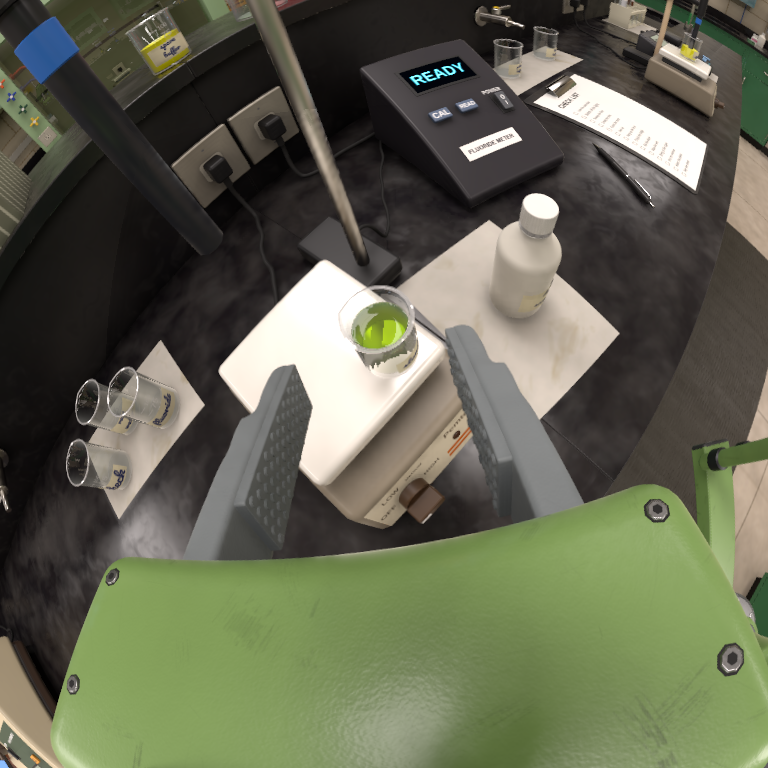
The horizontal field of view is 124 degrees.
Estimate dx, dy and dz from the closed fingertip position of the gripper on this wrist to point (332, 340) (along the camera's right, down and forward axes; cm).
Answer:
(-3.0, -1.9, 8.5)

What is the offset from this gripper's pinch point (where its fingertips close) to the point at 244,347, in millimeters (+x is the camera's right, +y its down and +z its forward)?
(-97, -16, 96)

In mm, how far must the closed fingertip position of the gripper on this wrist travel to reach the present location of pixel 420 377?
77

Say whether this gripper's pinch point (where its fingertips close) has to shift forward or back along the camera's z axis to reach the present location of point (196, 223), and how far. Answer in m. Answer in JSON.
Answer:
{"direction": "back", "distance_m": 0.048}

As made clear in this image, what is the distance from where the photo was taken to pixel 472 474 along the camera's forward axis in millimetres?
291

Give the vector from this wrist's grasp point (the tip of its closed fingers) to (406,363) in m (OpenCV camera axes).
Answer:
(0.017, -0.002, 0.056)

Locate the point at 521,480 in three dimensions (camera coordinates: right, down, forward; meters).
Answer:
(0.027, 0.019, 0.065)

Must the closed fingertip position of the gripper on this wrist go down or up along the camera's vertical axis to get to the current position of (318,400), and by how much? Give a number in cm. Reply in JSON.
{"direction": "down", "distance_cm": 2.0}

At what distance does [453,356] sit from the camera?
0.382ft

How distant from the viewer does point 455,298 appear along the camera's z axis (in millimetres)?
340

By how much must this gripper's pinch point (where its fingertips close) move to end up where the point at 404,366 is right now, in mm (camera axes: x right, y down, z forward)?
(16, 0, 58)

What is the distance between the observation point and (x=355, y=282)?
243 millimetres

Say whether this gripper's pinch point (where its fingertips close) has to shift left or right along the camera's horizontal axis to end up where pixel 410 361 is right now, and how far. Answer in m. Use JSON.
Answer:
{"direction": "right", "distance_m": 0.019}

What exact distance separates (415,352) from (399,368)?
13mm

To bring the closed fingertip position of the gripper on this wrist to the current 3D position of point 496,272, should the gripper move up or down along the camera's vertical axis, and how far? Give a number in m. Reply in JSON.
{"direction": "up", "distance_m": 0.086}

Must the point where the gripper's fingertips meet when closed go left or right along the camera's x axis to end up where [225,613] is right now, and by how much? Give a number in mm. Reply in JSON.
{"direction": "left", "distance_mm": 19}

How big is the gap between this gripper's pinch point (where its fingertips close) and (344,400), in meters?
0.077

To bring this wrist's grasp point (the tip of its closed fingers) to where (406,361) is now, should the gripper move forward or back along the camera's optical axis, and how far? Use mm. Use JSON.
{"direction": "forward", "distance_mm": 54}
